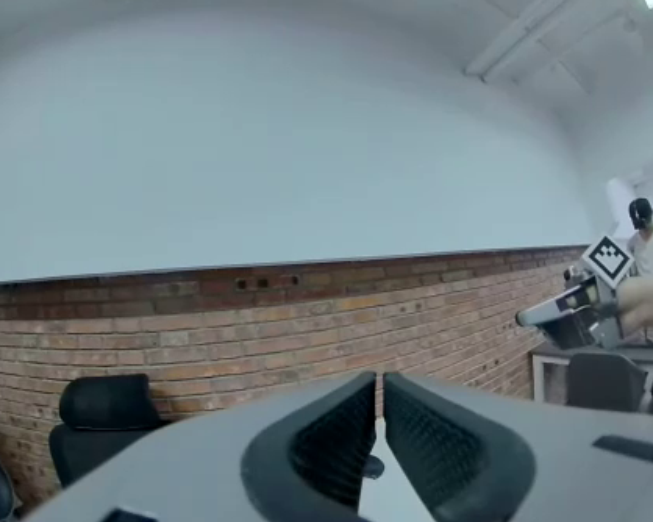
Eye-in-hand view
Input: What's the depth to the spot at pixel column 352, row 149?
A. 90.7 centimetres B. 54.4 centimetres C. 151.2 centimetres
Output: A. 90.7 centimetres
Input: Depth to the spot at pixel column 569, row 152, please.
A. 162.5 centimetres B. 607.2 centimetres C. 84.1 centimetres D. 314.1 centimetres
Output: A. 162.5 centimetres
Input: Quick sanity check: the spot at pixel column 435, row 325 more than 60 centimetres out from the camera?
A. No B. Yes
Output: B. Yes
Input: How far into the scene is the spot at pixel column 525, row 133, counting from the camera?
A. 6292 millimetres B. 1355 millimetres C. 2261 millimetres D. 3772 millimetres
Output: B. 1355 millimetres
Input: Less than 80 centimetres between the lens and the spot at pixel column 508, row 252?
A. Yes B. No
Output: B. No
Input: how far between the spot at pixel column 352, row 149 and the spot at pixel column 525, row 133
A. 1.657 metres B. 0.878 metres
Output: A. 1.657 metres
